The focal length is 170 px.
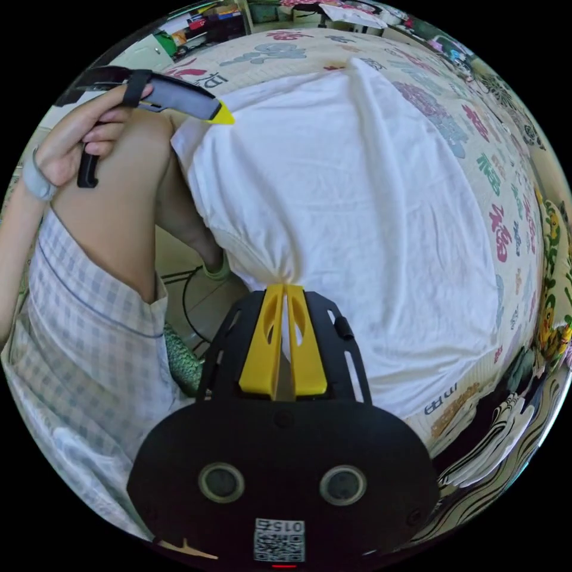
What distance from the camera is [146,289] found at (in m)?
0.201

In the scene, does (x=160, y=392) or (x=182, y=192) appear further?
(x=182, y=192)

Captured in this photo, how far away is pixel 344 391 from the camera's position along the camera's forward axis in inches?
2.22

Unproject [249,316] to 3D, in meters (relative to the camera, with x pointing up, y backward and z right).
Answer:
(-0.014, -0.091, -0.020)

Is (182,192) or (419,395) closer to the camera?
(419,395)

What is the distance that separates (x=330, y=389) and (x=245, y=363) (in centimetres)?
3.7

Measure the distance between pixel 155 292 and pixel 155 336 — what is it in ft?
0.235

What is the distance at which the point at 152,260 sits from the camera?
0.219m

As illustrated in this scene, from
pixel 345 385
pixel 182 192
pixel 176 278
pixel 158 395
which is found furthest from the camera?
pixel 176 278

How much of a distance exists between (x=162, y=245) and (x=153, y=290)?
764mm

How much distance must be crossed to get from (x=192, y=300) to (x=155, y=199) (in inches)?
27.98

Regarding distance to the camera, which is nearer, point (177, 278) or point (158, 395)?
point (158, 395)

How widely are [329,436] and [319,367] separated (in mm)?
29

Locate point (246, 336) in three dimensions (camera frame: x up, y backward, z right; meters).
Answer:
(-0.022, -0.080, -0.019)

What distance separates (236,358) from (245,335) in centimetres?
1.4

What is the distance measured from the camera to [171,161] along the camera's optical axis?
0.201m

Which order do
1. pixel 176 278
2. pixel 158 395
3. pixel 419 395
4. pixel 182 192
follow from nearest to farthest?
pixel 158 395 → pixel 419 395 → pixel 182 192 → pixel 176 278

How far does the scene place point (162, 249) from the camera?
30.23 inches

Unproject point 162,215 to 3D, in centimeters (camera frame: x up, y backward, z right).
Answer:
(16.7, -29.2, -27.2)

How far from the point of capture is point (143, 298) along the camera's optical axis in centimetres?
19.2

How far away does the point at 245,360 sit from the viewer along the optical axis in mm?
69

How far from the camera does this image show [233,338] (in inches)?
3.07

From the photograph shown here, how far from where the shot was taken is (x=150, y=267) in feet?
0.699
